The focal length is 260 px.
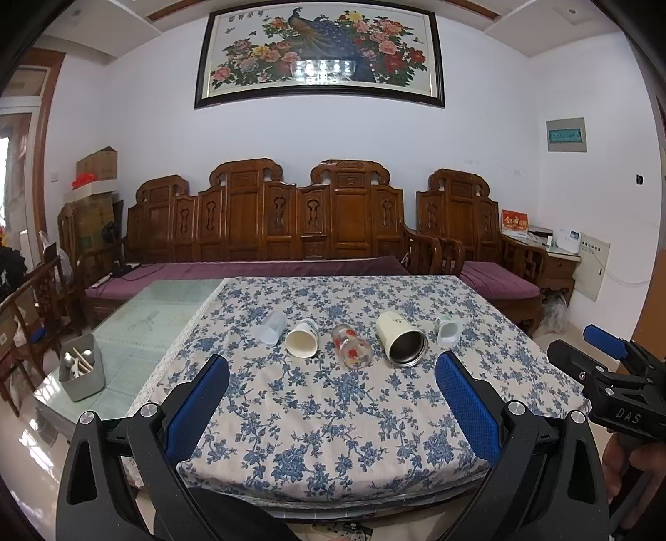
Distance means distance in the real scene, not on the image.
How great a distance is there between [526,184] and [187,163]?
270.0cm

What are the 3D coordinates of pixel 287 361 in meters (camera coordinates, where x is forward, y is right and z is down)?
(0.539, -0.099, 0.171)

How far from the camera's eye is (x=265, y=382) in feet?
1.543

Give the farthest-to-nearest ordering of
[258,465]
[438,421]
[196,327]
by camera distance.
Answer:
1. [196,327]
2. [438,421]
3. [258,465]

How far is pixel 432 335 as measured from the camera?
63.2cm

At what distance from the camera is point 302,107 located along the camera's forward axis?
1.433 metres

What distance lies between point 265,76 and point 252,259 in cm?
132.9

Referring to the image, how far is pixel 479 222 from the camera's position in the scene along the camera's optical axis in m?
1.634

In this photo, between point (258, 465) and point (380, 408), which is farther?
point (380, 408)

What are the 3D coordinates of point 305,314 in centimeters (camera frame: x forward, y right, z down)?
(73.1, -7.8, 9.0)

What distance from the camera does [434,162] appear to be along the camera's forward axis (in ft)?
5.167

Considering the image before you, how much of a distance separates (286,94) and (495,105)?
5.372ft

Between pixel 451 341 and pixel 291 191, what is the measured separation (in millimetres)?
1369

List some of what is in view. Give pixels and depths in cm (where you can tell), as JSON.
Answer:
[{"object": "small pale cup", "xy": [446, 329], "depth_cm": 58.7}, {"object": "white paper cup", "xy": [302, 338], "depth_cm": 54.3}, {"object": "grey utensil holder", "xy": [82, 367]}, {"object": "frosted plastic cup", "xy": [272, 328], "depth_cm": 58.4}, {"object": "floral tablecloth", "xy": [333, 437], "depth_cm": 35.7}]

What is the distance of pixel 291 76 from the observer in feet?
4.356

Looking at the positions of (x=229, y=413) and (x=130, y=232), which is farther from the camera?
(x=130, y=232)

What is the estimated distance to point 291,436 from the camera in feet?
1.163

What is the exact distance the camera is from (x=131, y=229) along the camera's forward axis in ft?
5.106
